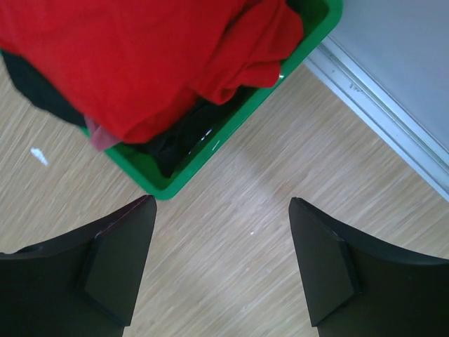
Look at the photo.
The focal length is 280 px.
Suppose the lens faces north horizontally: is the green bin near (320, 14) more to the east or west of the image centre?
East.
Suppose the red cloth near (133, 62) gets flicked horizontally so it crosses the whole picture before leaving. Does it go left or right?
Right.
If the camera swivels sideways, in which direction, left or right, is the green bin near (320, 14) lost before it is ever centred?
Left.
